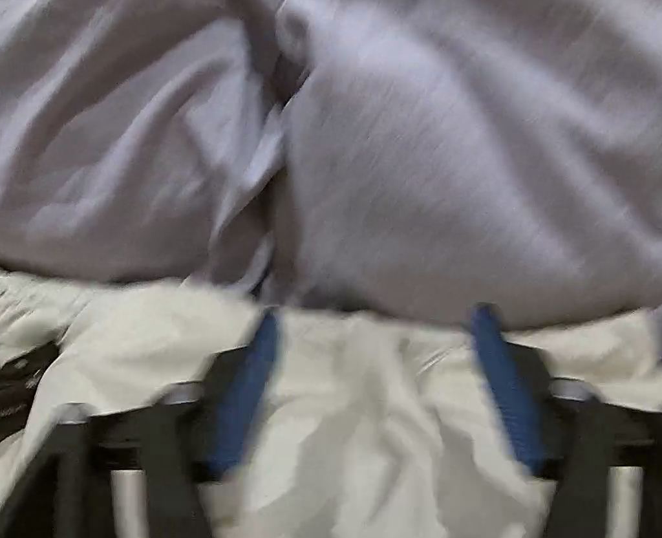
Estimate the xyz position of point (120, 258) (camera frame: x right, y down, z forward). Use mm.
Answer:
(-171, -3, 291)

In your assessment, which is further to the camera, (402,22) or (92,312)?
(92,312)

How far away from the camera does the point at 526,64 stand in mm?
182

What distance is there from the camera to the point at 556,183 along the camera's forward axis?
0.643 feet

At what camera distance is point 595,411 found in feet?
0.226

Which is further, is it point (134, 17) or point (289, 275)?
point (289, 275)

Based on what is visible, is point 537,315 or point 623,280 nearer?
point 623,280

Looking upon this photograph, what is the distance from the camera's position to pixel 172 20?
213 mm

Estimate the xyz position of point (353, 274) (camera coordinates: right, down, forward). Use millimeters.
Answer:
(16, 4, 288)

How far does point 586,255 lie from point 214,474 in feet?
0.775

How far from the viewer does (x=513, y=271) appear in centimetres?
23.3

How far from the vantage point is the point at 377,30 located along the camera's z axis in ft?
0.653

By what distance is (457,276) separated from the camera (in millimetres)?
251

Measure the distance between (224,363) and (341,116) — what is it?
0.176 metres

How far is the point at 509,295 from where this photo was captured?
9.86 inches

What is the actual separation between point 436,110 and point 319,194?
102mm

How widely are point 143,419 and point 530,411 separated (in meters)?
0.085

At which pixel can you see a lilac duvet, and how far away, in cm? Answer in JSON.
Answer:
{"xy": [507, 103], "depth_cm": 19.1}
